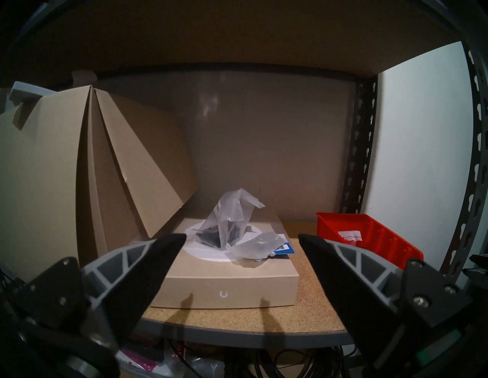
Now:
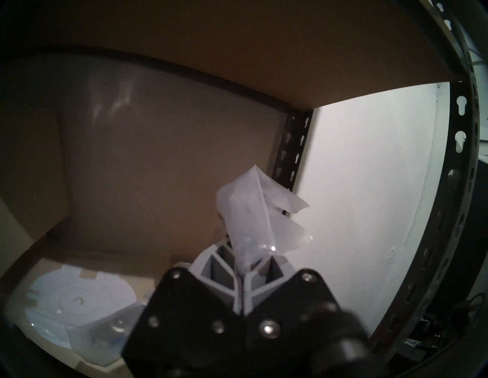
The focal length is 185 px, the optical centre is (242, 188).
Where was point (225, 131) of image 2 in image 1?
[304, 108]
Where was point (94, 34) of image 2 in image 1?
[196, 53]
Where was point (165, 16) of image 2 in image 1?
[257, 33]
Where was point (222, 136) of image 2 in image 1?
[303, 113]
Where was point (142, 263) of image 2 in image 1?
[258, 215]
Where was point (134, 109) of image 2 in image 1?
[233, 106]
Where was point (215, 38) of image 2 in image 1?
[293, 40]
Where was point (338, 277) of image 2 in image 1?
[424, 235]
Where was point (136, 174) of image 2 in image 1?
[241, 155]
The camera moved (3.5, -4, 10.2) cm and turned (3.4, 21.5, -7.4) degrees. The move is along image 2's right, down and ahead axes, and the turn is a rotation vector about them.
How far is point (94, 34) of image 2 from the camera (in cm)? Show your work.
Match in image 1: (196, 53)
Lens distortion: too large to triangulate
Depth by eye ≈ 19.3 cm
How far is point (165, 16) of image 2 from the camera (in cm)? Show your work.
Match in image 1: (257, 33)
Lens distortion: too large to triangulate
Depth by eye ≈ 15.9 cm
